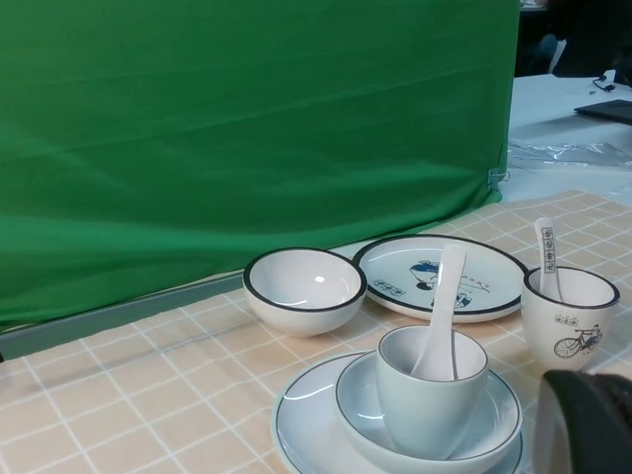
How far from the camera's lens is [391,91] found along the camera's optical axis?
0.771 m

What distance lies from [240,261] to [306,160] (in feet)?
0.443

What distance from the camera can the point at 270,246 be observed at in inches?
29.18

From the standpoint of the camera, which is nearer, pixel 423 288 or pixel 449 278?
pixel 449 278

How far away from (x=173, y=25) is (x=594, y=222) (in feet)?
1.986

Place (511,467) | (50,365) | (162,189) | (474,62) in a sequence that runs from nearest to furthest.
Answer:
(511,467), (50,365), (162,189), (474,62)

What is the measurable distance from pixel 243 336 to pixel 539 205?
1.741ft

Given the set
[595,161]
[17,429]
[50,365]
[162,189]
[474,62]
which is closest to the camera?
[17,429]

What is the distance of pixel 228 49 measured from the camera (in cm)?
64.5

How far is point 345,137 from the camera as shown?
75.7cm

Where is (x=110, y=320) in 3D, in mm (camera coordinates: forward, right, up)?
(624, -192, -79)

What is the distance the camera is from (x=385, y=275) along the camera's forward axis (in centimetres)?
71.3

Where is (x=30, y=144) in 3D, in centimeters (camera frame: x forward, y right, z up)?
(57.9, -24.5, 8.0)

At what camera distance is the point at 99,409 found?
508mm

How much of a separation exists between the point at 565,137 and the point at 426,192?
0.576 meters

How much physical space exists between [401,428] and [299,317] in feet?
0.490

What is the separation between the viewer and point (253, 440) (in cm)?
47.9

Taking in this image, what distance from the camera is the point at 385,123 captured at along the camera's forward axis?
783 millimetres

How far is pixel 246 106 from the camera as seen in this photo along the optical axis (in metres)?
0.676

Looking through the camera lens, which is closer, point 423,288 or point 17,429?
point 17,429

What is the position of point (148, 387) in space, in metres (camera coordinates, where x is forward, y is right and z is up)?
(0.533, -0.135, -0.121)

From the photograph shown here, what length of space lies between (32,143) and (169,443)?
0.942ft

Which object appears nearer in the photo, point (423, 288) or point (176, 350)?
point (176, 350)
